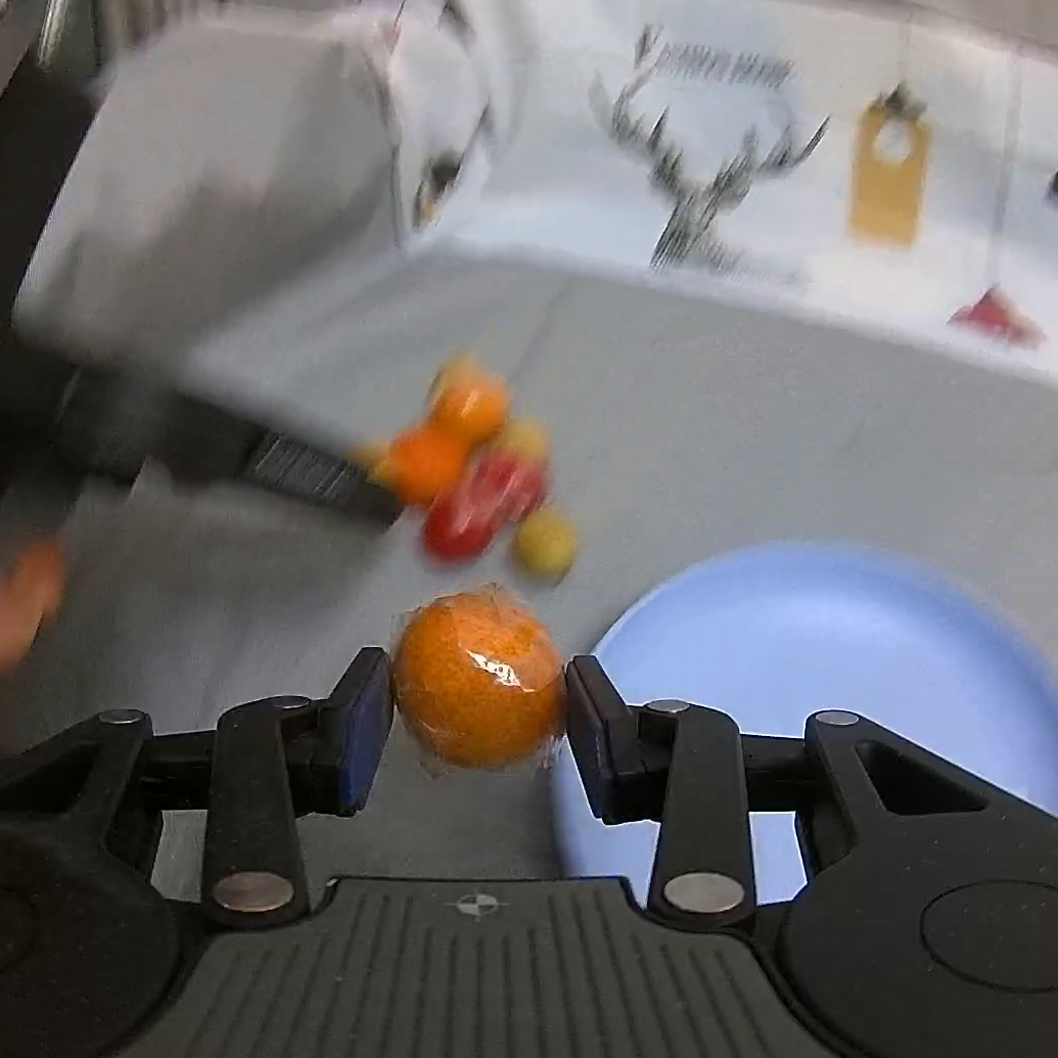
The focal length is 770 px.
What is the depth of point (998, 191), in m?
0.48
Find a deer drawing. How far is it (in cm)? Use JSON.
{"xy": [689, 237], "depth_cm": 57.2}
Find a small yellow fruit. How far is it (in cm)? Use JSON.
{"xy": [547, 541], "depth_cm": 30.8}
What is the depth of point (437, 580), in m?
0.31
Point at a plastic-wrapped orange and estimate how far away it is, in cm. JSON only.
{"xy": [478, 665], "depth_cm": 12.7}
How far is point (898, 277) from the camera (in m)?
0.52
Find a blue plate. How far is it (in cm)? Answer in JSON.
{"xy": [780, 634], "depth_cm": 28.1}
